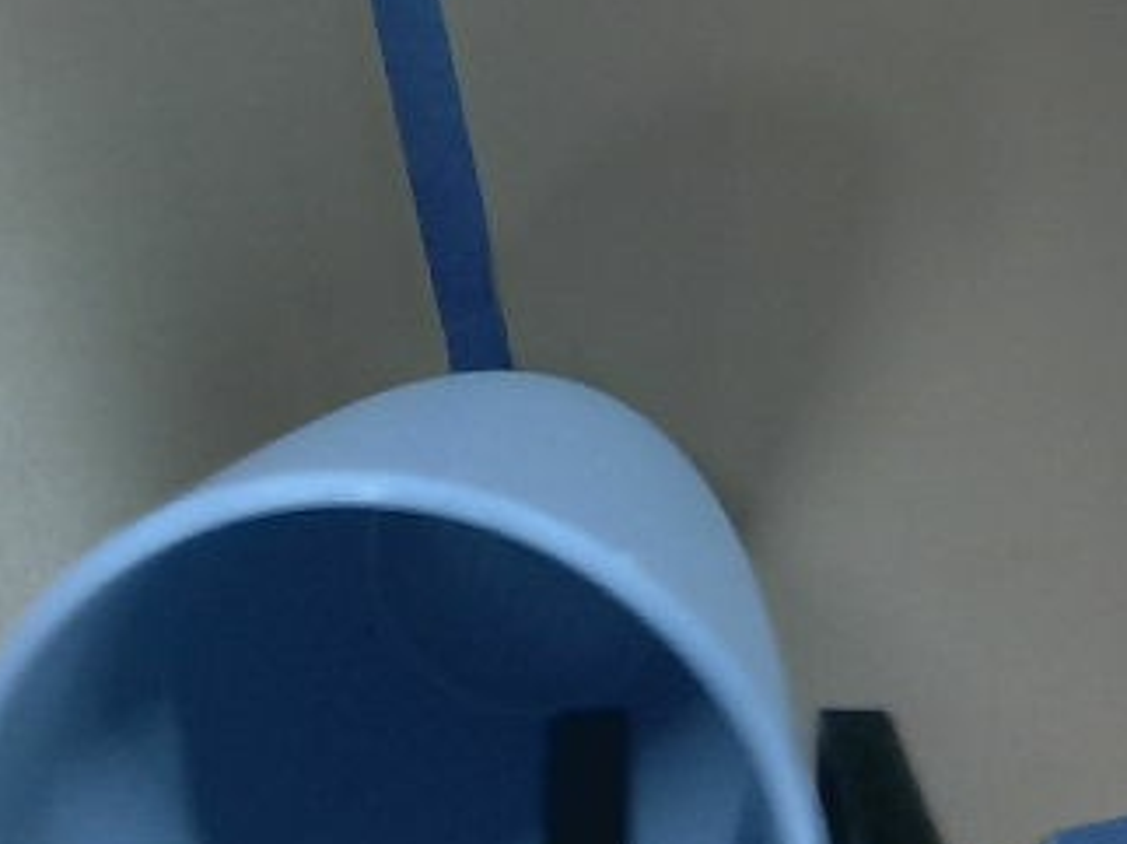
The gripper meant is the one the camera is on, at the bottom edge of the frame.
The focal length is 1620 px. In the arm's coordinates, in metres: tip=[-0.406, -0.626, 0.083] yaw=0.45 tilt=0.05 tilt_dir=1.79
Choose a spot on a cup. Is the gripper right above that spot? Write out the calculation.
Cup: at (253, 733)
Going straight down, the gripper lands at: (719, 812)
Offset right in the picture ≈ -0.052 m
Offset up in the picture ≈ -0.002 m
Picture right, in the arm's axes = (cos(yaw), sin(yaw)) = (cos(0.45), sin(0.45)) = (0.900, 0.435)
Picture up, in the arm's axes = (-sin(yaw), cos(yaw)) = (-0.435, 0.900)
Move = offset right × picture right + offset up × picture up = -0.052 × (0.900, 0.435) + (-0.002) × (-0.435, 0.900) = (-0.046, -0.024) m
Target = tip + move = (-0.406, -0.626) + (-0.046, -0.024) = (-0.452, -0.650) m
Length of the move = √((-0.046)² + (-0.024)²) = 0.052 m
Lined up (within 0.02 m)? 0.052 ≥ 0.02, so no
